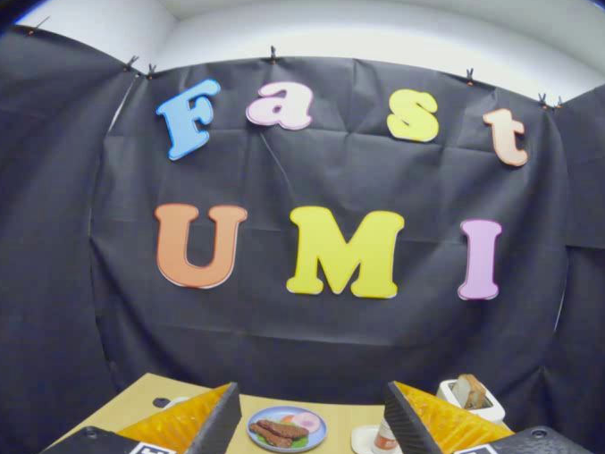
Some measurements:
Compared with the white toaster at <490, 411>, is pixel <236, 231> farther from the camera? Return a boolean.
true

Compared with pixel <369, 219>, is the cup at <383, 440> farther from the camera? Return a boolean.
false

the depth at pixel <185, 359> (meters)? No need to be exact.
0.87m

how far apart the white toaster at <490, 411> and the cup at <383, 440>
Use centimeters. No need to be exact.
25cm

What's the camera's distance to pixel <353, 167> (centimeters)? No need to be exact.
94cm

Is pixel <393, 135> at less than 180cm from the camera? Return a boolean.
true

